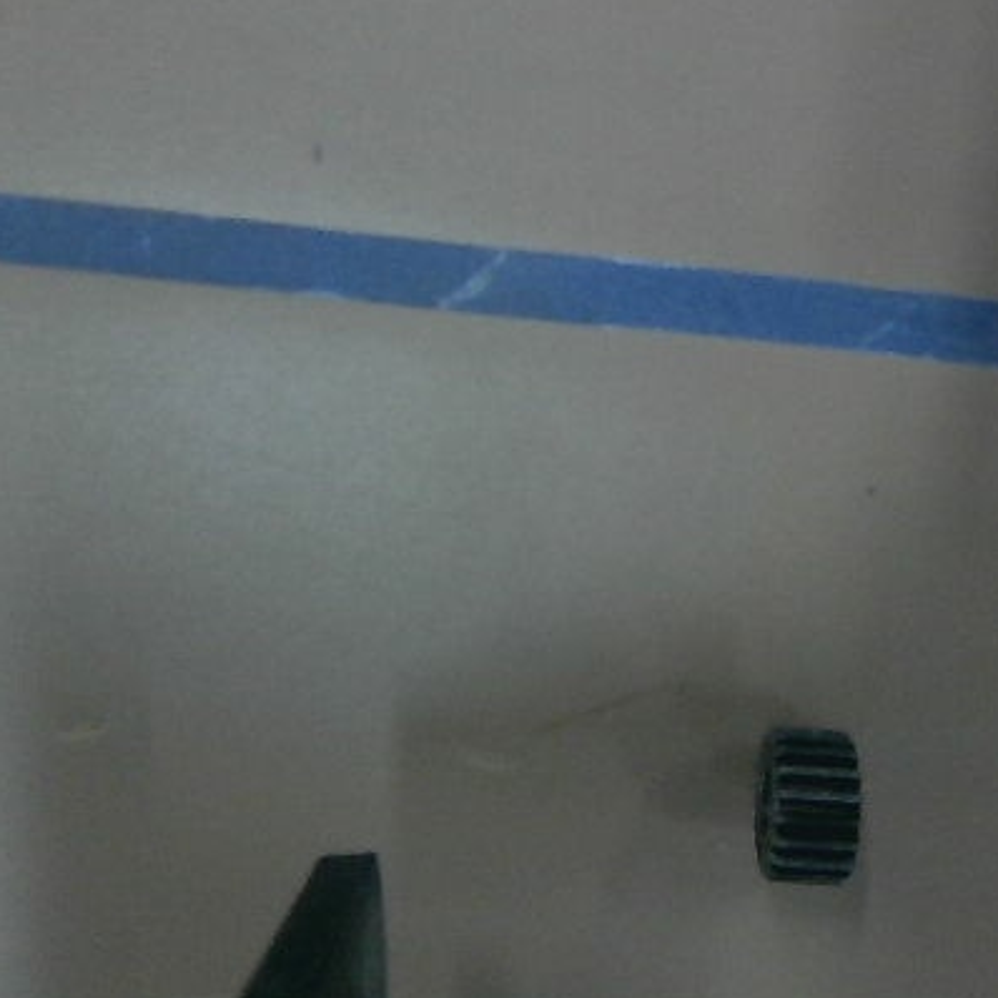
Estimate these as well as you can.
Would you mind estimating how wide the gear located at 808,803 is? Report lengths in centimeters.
Around 1.5 centimeters.
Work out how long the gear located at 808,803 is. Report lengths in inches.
Around 0.9 inches.
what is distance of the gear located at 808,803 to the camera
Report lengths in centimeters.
Around 16.8 centimeters.
